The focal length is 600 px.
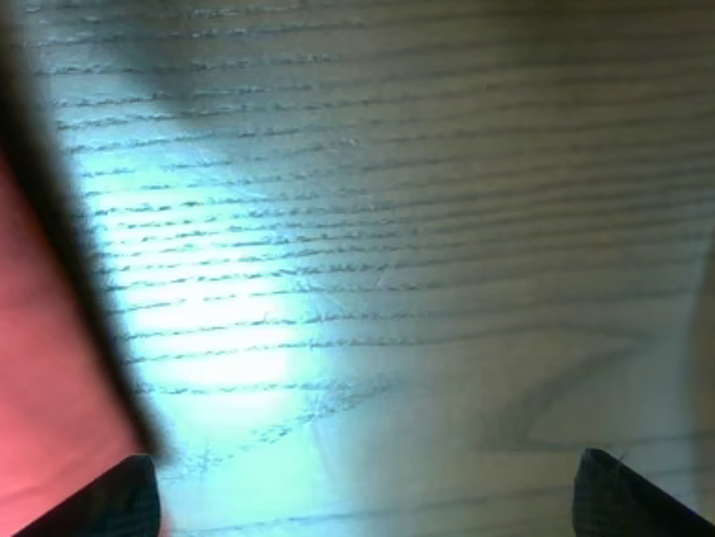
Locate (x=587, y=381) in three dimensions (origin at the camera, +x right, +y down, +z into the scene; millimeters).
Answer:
(78, 38, 202)

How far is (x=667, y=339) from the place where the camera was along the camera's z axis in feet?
0.652

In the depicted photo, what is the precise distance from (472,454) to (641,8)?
0.146 m

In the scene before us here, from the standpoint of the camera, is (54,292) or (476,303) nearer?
(54,292)

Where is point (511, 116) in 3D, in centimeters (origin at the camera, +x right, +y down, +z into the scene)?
(3.8, -3.7, 14.7)

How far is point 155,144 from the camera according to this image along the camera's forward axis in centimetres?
13.4

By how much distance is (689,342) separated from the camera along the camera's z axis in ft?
0.663

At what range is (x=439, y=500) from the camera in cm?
21.9

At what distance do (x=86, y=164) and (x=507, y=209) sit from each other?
10.4 centimetres

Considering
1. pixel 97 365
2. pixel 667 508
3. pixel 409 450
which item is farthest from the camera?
pixel 409 450

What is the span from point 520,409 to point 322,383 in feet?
0.233

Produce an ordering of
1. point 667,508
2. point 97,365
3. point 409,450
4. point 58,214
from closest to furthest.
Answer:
point 667,508
point 58,214
point 97,365
point 409,450

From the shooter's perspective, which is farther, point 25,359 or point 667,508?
point 25,359

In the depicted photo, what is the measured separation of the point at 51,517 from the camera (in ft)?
0.234

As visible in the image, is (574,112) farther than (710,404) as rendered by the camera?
No

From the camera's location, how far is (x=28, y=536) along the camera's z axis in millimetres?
67

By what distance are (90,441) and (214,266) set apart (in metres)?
0.068

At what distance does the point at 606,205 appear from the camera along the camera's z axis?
0.544 ft

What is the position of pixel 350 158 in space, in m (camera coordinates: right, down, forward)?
(-0.002, -0.026, 0.145)

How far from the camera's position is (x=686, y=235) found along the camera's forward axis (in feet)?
0.582

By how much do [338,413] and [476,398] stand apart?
45 millimetres

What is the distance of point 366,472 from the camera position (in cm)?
20.4

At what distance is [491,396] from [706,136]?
9.9 cm
